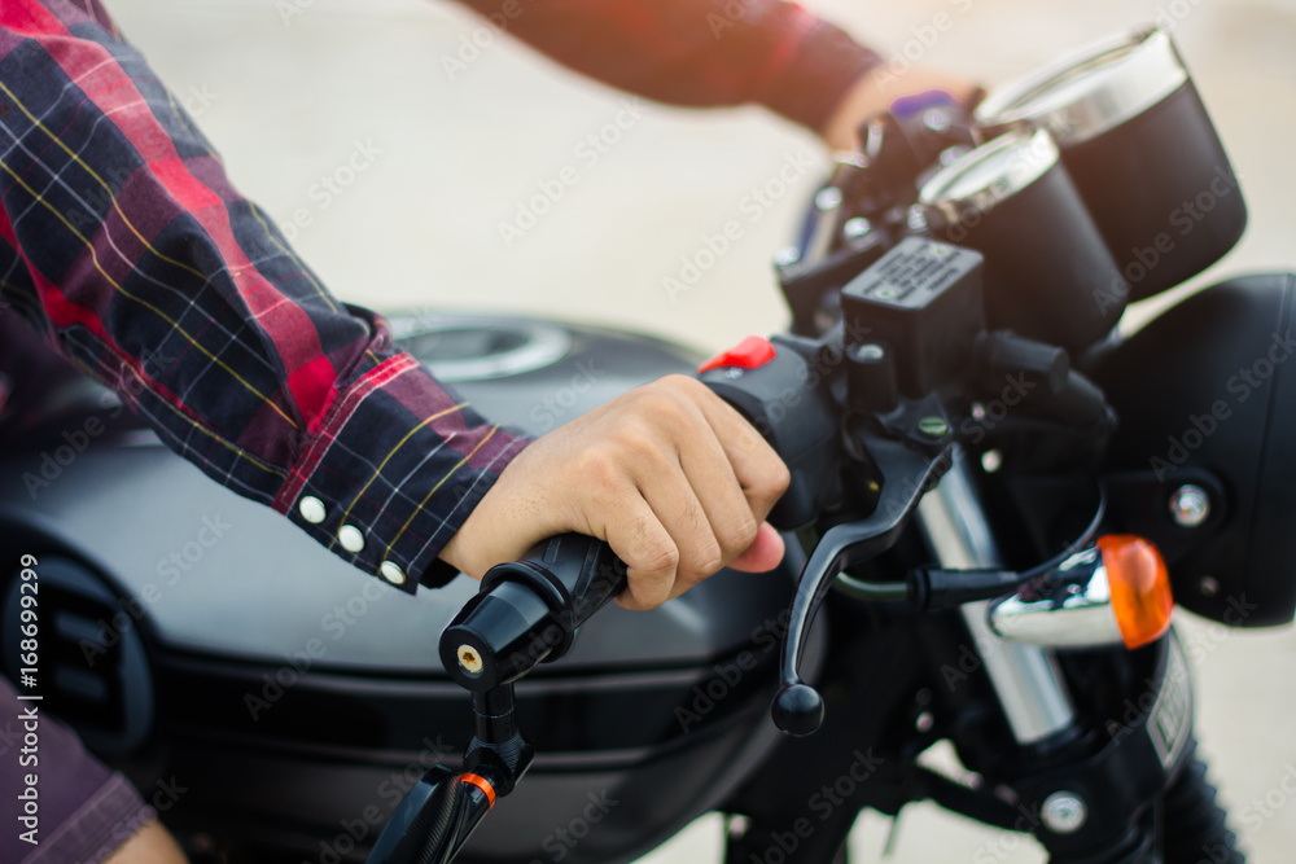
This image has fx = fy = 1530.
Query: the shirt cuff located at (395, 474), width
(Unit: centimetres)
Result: about 9.6 centimetres
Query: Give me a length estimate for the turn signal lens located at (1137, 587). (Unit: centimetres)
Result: about 5.6 centimetres
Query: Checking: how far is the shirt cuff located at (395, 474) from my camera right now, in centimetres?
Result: about 73.4 centimetres
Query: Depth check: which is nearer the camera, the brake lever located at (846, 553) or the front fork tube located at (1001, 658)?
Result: the brake lever
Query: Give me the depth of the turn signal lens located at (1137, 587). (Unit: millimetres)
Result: about 770 millimetres
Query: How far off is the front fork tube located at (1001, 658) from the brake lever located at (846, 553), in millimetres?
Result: about 188 millimetres
